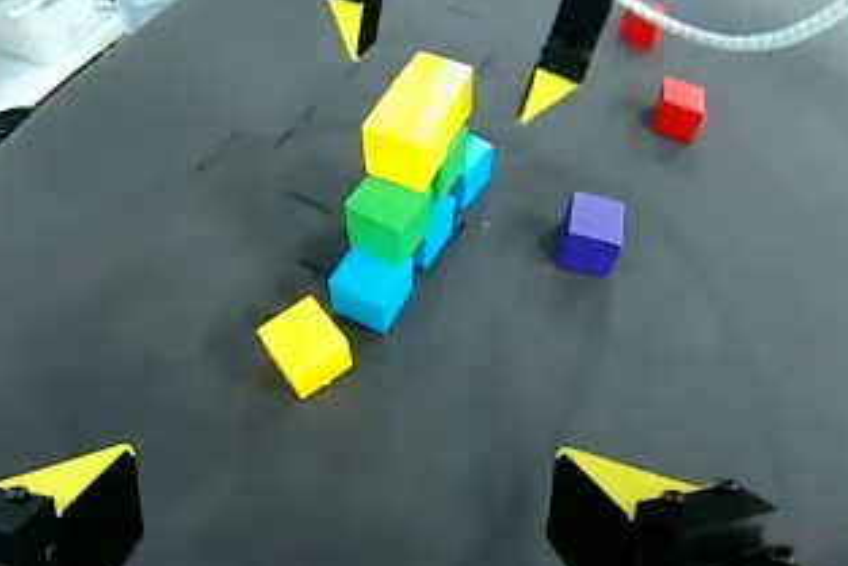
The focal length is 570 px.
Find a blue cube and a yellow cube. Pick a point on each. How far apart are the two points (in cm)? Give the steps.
Blue cube: at (367, 288), depth ≈ 26.4 cm
Yellow cube: at (307, 345), depth ≈ 25.1 cm
Gap in the image plane ≈ 3.6 cm
Depth gap = 26.4 - 25.1 = 1.3 cm
Total distance = √(gap in the image plane² + depth gap²) = √(3.6² + 1.3²) = 3.8 cm
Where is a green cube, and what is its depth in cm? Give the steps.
Position in the image: (386, 215)
Edges: (346, 208), (420, 233)
Size in pixels = √((420 - 346)² + (233 - 208)²) = 78 px
Physical size ≈ 3.5 cm
Depth = focal length × physical size / size in pixels = 570 × 3.5 / 78 = 25.6 cm
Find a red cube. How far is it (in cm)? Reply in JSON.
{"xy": [681, 112], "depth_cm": 32.5}
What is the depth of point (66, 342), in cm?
29.3
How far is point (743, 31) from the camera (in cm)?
42.3
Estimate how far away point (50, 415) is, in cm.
26.7
